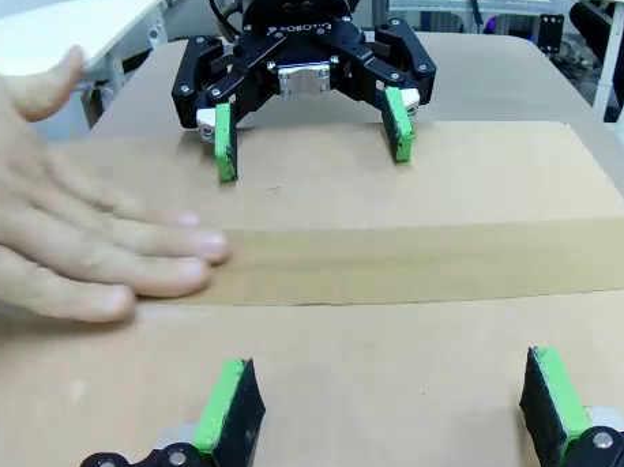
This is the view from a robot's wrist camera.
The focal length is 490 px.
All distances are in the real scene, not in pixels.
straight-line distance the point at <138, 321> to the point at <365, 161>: 5.7 inches
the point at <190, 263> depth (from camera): 7.9 inches
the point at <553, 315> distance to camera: 6.8 inches
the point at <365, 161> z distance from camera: 10.3 inches
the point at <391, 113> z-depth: 10.1 inches
